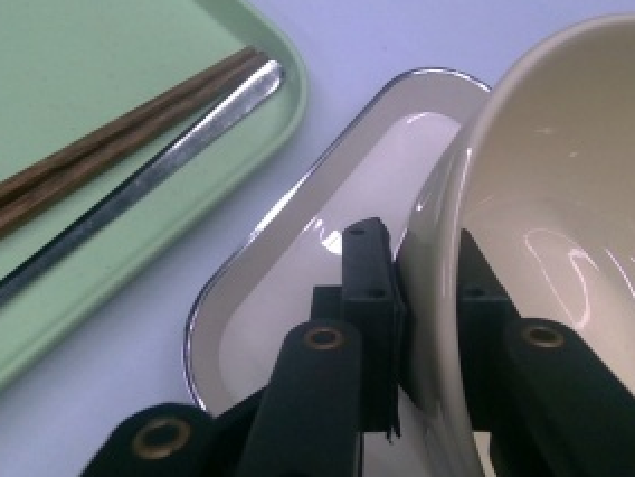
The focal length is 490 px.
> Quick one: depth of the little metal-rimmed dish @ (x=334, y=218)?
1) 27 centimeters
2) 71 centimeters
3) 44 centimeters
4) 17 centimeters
4
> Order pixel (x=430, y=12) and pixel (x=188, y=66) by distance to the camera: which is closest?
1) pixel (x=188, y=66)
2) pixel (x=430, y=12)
1
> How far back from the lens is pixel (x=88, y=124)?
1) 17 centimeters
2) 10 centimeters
1
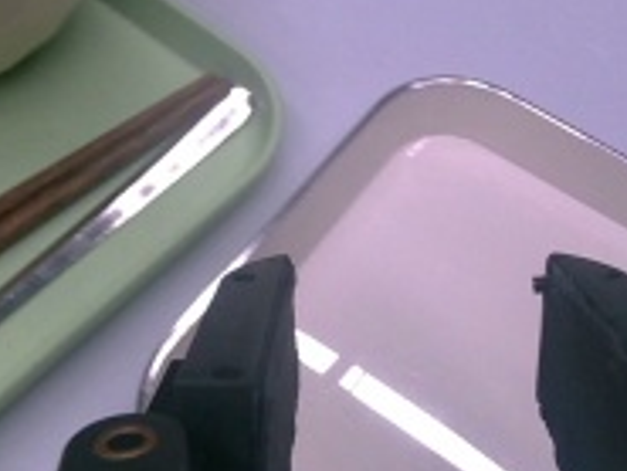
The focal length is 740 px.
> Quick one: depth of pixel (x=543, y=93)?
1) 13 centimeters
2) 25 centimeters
2
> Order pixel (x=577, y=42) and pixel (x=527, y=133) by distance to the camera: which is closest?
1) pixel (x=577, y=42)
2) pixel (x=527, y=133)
2
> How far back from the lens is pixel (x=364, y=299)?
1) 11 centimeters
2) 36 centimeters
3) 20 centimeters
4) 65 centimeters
3
